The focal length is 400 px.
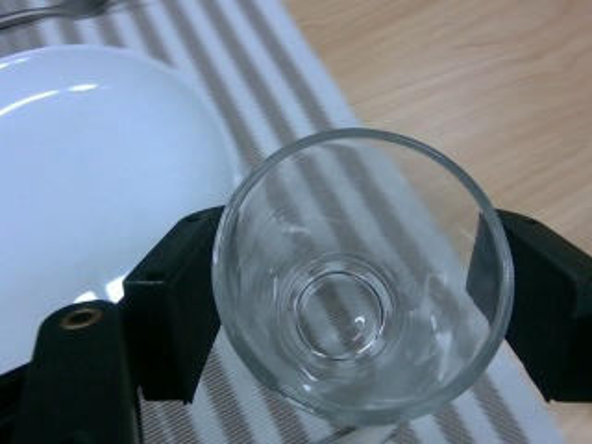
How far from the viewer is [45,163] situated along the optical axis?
0.24 meters

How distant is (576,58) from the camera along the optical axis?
0.823 ft

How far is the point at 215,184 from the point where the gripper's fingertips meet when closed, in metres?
0.12

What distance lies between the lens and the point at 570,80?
0.25 meters

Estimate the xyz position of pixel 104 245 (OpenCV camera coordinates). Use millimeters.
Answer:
(-102, 12, 220)

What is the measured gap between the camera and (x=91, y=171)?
234mm

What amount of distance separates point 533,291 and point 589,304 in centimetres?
1.3

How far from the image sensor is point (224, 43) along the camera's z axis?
0.27 metres

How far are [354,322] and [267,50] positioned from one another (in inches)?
7.20

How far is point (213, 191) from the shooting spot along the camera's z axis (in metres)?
0.22

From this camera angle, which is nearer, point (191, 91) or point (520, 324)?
point (520, 324)

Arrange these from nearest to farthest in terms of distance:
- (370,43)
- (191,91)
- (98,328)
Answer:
(98,328)
(191,91)
(370,43)

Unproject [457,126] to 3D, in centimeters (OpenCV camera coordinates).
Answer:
(9.9, -5.8, 23.9)

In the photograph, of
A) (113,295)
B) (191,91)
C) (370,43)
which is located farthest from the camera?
(370,43)

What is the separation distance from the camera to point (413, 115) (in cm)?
24.3

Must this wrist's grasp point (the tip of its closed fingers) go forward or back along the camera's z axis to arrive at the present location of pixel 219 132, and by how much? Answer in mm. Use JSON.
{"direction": "forward", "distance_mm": 109}

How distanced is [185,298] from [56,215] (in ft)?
0.61

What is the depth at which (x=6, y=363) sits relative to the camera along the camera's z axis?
200 millimetres

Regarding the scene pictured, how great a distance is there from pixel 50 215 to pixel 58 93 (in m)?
0.08

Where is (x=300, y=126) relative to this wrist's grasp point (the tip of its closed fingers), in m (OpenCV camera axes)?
(-0.013, -0.065, 0.129)

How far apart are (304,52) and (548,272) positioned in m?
0.23

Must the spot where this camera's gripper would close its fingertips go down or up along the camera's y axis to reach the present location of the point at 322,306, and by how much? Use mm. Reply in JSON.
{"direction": "down", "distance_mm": 31}

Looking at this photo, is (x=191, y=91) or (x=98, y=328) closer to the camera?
(x=98, y=328)

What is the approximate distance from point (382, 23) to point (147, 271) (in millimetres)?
254

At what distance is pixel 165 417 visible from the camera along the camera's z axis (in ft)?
0.64

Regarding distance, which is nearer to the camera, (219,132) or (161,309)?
(161,309)

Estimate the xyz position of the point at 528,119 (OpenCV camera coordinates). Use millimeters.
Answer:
(143, -63, 238)
